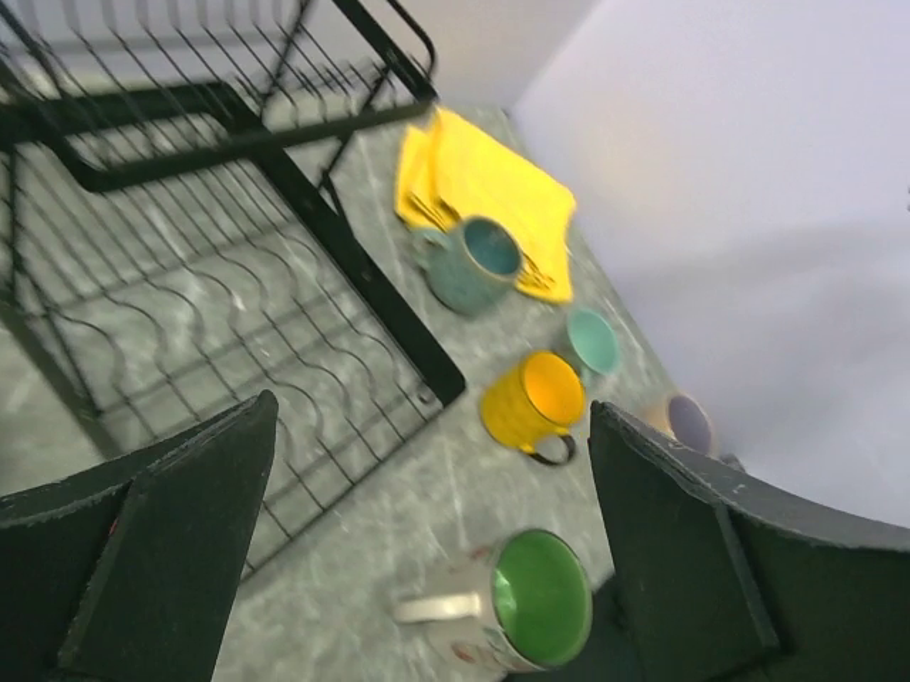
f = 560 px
Query: With respect to the small teal cup @ 469,262, does the yellow cup @ 535,401 appear down or up in the frame?
Result: down
Query: From what you can see, is the small teal cup @ 469,262 too wide to fit between fingers opened to 8 in? True or false?
Result: false
Query: Quick one: the yellow cup @ 535,401 wider than 2 in? True or false?
Result: true
